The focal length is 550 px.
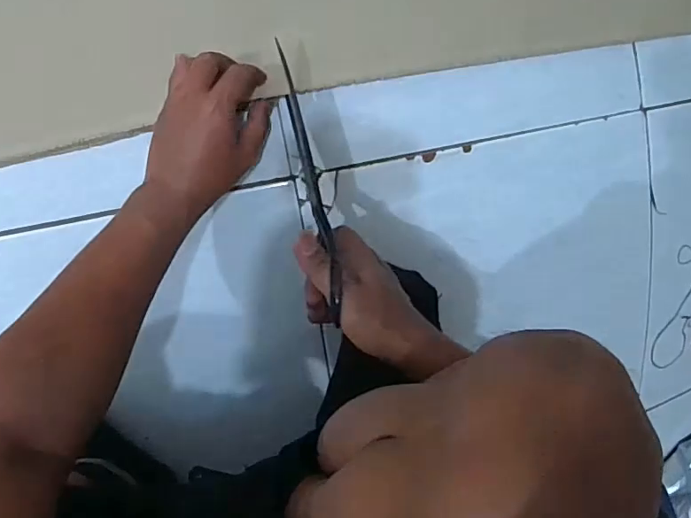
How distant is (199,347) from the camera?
529 mm

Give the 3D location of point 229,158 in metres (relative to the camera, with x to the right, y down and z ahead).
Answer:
(-0.089, -0.077, 0.407)

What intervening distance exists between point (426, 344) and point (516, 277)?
182mm

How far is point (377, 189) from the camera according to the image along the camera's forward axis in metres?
0.508

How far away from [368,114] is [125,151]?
0.785ft

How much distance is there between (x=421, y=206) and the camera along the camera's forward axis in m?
0.516

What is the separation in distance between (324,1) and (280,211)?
0.638ft

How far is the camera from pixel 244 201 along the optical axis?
1.621ft

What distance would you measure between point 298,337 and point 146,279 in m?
0.212

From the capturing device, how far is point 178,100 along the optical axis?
39.3 cm

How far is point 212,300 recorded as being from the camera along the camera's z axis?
516 millimetres

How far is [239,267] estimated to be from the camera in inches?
20.01

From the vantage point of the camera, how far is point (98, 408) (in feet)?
1.018

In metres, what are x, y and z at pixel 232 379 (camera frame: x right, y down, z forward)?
(-0.113, 0.126, 0.545)

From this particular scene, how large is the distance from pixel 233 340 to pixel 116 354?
0.672ft

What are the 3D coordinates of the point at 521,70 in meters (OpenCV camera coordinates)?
(0.179, -0.176, 0.492)

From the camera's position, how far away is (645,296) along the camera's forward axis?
1.962 feet
